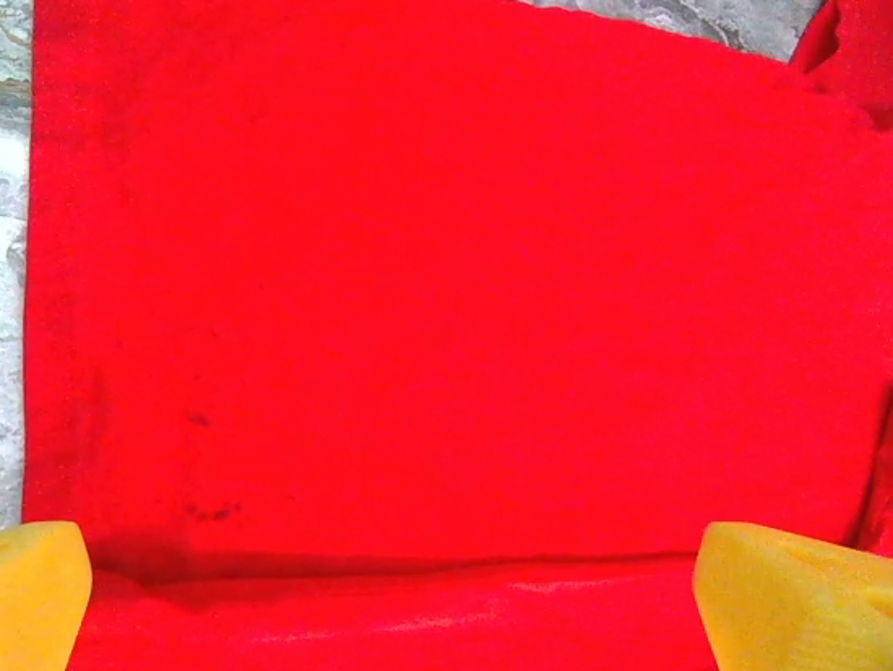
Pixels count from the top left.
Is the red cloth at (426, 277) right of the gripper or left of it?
right

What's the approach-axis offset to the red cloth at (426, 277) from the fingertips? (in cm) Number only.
17.5

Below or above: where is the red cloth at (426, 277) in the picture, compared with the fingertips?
above

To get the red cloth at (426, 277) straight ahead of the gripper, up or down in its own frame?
down

